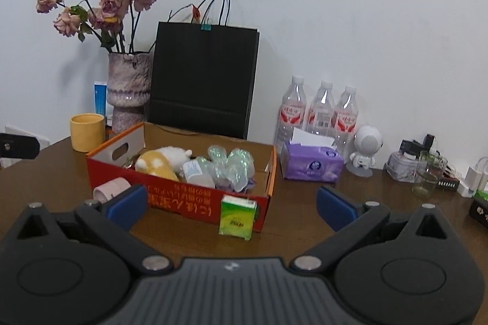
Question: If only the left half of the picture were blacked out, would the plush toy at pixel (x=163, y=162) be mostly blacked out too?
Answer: yes

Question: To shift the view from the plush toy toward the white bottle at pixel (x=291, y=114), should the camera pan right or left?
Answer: right

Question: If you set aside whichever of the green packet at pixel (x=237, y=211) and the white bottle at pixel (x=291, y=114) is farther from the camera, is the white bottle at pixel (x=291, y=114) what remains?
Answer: no

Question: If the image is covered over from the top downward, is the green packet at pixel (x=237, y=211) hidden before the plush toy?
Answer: no

